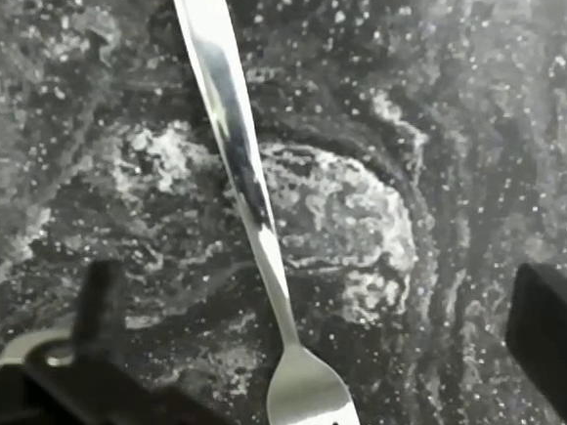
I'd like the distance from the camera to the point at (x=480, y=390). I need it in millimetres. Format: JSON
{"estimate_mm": 235}
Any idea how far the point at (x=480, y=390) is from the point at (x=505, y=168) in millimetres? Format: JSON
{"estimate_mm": 71}
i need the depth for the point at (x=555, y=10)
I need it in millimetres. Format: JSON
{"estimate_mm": 204}
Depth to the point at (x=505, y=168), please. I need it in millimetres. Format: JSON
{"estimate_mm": 215}
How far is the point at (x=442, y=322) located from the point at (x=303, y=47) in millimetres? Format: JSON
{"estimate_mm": 94}
